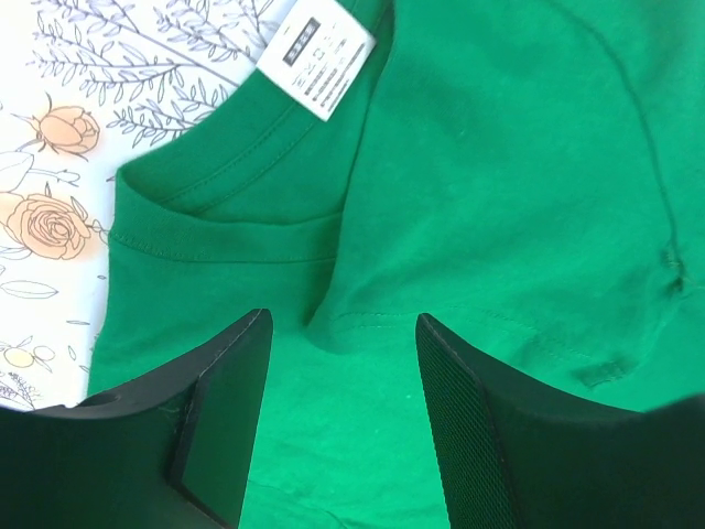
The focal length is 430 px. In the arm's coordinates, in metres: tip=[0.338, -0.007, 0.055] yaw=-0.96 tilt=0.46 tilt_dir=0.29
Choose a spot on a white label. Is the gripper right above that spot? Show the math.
White label: pixel (316, 54)
Where the gripper would land: (330, 285)
Offset right in the image ≈ -0.003 m
Offset up in the image ≈ 0.083 m
Image right, in the arm's axes = (cos(yaw), sin(yaw)) = (cos(-0.96), sin(-0.96)) = (0.574, -0.819)
Image up, in the arm's axes = (-sin(yaw), cos(yaw)) = (0.819, 0.574)
Move = offset right · image right + offset up · image up = -0.003 · (0.574, -0.819) + 0.083 · (0.819, 0.574) = (0.066, 0.050) m
Goal = tip + move = (0.338, -0.007) + (0.066, 0.050) = (0.404, 0.043) m
Distance to move = √(0.066² + 0.050²) = 0.083 m
Lined up (within 0.02 m)? 0.083 ≥ 0.02, so no
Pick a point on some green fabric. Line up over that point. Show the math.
Green fabric: pixel (500, 182)
Where the gripper would land: (330, 285)
Offset right in the image ≈ 0.069 m
Offset up in the image ≈ 0.037 m
Image right, in the arm's axes = (cos(yaw), sin(yaw)) = (cos(-0.96), sin(-0.96)) = (0.574, -0.819)
Image up, in the arm's axes = (-sin(yaw), cos(yaw)) = (0.819, 0.574)
Move = offset right · image right + offset up · image up = 0.069 · (0.574, -0.819) + 0.037 · (0.819, 0.574) = (0.070, -0.035) m
Goal = tip + move = (0.338, -0.007) + (0.070, -0.035) = (0.408, -0.042) m
Distance to move = √(0.070² + (-0.035)²) = 0.078 m
Lined up to begin with (within 0.02 m)? 0.078 ≥ 0.02, so no
